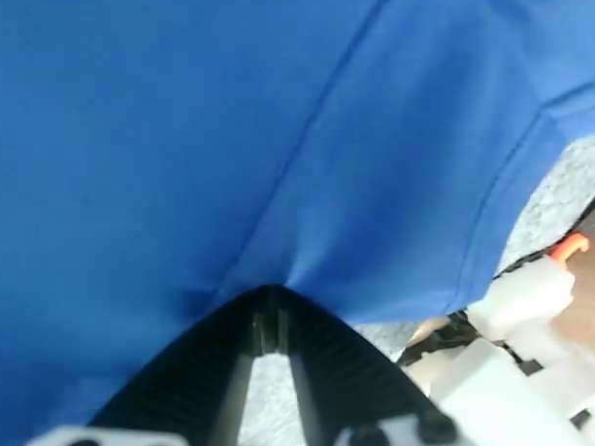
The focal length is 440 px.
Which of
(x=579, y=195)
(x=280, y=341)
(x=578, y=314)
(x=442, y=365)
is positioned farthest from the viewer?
(x=578, y=314)

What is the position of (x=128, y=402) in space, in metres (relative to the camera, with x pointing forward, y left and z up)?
(0.086, 0.033, -0.035)

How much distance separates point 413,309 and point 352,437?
0.097 metres

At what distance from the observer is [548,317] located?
22.8 cm

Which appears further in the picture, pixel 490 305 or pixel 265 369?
pixel 490 305

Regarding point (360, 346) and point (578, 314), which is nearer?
point (360, 346)

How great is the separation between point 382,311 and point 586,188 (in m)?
0.100

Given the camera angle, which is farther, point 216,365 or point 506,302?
point 506,302

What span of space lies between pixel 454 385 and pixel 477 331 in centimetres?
3.1

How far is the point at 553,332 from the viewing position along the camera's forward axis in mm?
233

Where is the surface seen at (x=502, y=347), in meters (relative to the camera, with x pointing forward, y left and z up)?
(0.220, -0.102, -0.062)

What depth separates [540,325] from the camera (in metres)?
0.228

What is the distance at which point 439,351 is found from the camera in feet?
0.688

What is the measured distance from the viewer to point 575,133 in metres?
0.143

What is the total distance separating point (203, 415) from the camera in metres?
0.085

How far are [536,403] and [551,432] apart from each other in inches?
0.44

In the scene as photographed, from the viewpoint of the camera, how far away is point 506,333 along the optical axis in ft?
0.678

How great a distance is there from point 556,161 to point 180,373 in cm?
13.7

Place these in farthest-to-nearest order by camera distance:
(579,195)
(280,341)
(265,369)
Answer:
(579,195) > (265,369) > (280,341)

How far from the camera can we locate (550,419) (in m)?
0.171

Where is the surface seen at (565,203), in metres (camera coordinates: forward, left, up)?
(0.177, -0.108, 0.008)

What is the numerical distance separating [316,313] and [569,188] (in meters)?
0.119

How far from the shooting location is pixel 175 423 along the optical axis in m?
0.082
